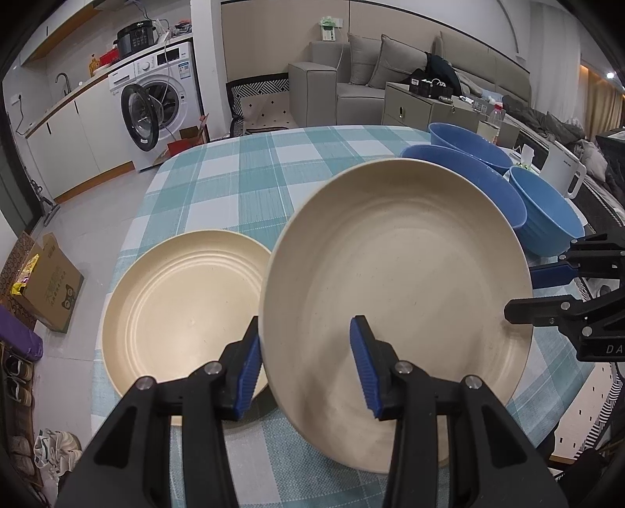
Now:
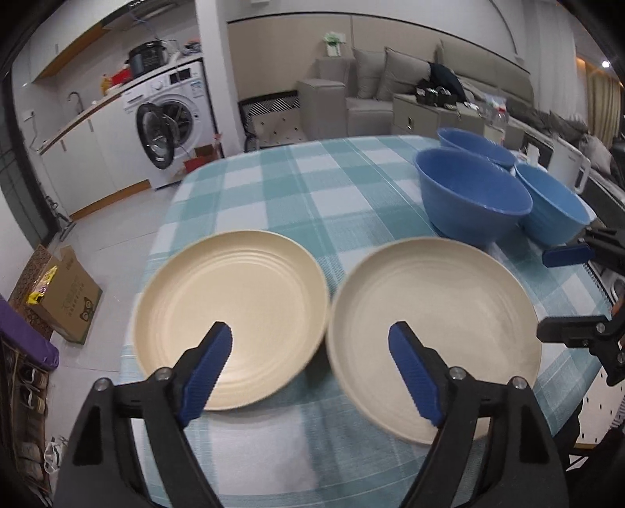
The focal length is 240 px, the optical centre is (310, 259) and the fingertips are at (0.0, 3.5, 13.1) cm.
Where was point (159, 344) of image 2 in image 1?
[126, 349]
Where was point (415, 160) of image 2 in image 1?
[403, 154]
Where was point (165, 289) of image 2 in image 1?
[133, 290]
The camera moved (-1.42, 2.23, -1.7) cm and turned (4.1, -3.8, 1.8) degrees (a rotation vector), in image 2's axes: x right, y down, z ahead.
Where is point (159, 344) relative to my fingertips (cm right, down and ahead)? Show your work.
In image 1: (126, 349)
Lens distortion: too large to triangulate
Depth: about 19.3 cm
Right of the camera: about -15.0 cm
Down from the camera: about 8.4 cm
From the fingertips = (right, down, depth) - fingertips = (-15.0, 8.4, 19.3) - (0.0, 3.5, 13.1) = (-15.0, 4.9, 6.2) cm
Between the fingers? no
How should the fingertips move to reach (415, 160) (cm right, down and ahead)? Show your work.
In image 1: (403, 154)
Lens distortion: too large to triangulate
Depth: about 25.1 cm
Right of the camera: about 12.6 cm
Down from the camera: about -11.9 cm
From the fingertips = (right, down, depth) - fingertips = (12.6, -11.9, 25.1) - (0.0, 3.5, 13.1) = (12.6, -15.4, 12.0) cm
Between the fingers? no
